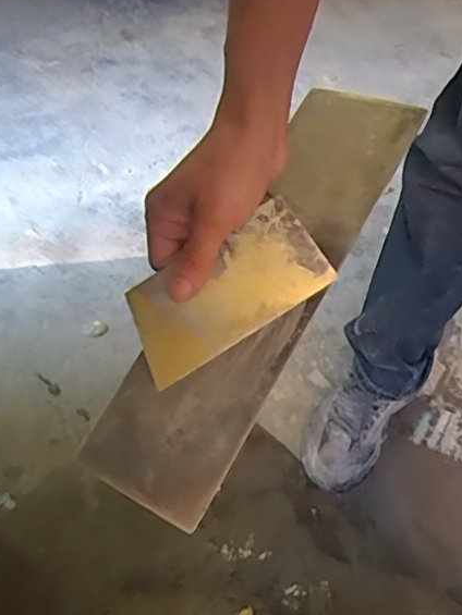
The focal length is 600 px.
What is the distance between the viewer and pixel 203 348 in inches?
15.79

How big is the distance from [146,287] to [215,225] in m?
0.07

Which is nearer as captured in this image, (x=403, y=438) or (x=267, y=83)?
(x=267, y=83)

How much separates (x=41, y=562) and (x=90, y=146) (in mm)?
1096

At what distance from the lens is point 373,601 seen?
0.73m

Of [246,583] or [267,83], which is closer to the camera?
[267,83]

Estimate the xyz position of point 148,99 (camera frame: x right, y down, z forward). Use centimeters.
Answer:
(-23.2, -58.7, 171.6)

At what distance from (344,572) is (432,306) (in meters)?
0.35

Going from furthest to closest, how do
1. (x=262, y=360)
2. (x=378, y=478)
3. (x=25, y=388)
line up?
(x=25, y=388) → (x=378, y=478) → (x=262, y=360)

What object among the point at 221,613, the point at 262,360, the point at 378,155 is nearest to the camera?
the point at 262,360

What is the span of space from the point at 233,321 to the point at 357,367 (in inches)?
19.04

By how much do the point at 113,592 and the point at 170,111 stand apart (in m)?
1.27

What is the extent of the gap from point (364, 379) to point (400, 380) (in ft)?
0.16

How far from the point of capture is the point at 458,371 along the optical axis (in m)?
0.96

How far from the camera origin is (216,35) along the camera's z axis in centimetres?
194.0

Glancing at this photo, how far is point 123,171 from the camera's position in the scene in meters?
1.47

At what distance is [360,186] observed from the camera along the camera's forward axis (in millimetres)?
434

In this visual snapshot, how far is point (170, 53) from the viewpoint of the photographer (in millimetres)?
1895

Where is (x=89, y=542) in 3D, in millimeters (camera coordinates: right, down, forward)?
(-192, 320, 814)

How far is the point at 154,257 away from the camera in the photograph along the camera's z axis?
0.42m

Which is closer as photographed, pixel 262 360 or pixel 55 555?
pixel 262 360

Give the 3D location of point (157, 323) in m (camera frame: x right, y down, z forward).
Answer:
(-0.050, 0.011, 0.410)

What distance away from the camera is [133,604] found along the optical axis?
2.443 ft
